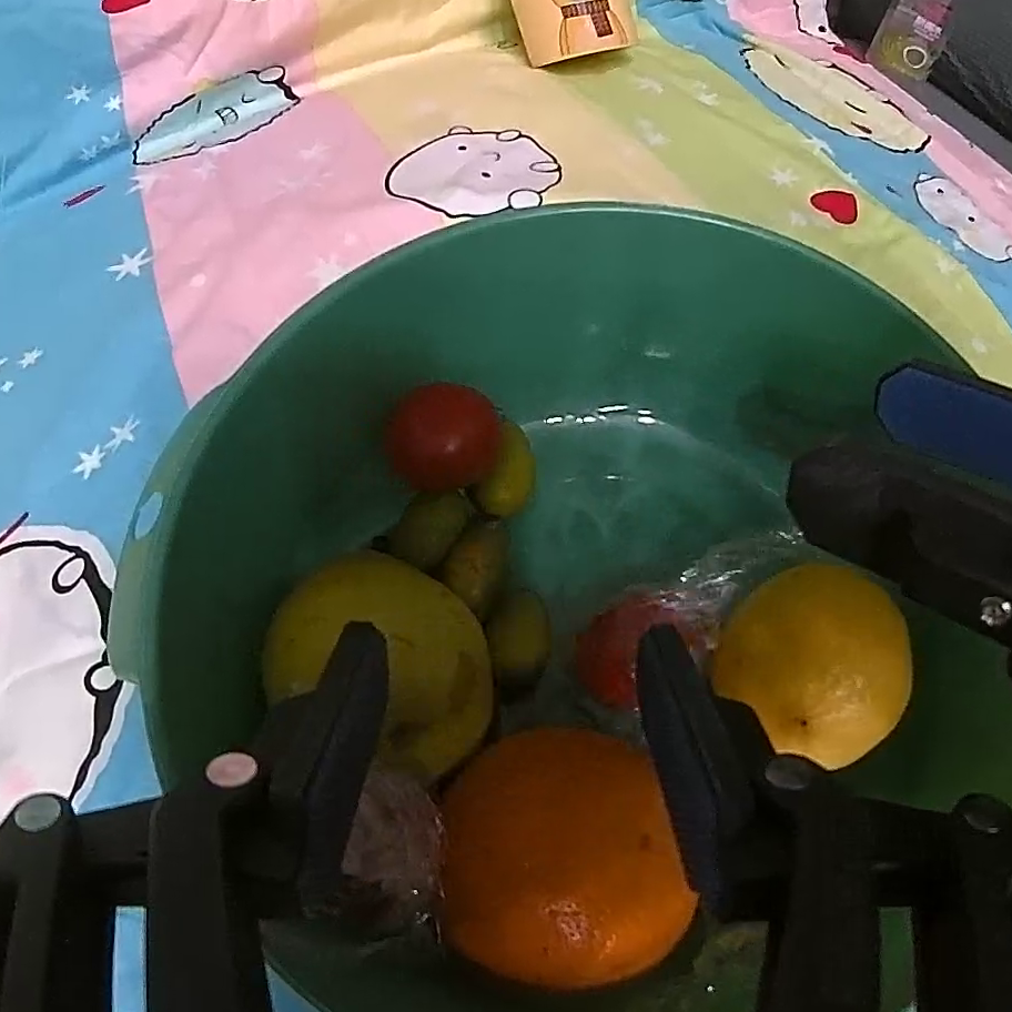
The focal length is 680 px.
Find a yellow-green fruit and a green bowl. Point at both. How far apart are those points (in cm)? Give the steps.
Yellow-green fruit: pixel (508, 483), depth ≈ 19.8 cm
Green bowl: pixel (669, 353), depth ≈ 20.5 cm
Gap across the image ≈ 6.3 cm
Depth gap = 20.5 − 19.8 = 0.7 cm
Straight-line distance = √(gap across the image² + depth gap²) = √(6.3² + 0.7²) = 6.3 cm
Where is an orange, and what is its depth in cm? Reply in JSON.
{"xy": [564, 879], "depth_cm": 11.5}
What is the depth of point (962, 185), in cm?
37.8
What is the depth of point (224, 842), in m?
0.06
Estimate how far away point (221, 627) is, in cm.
13.3
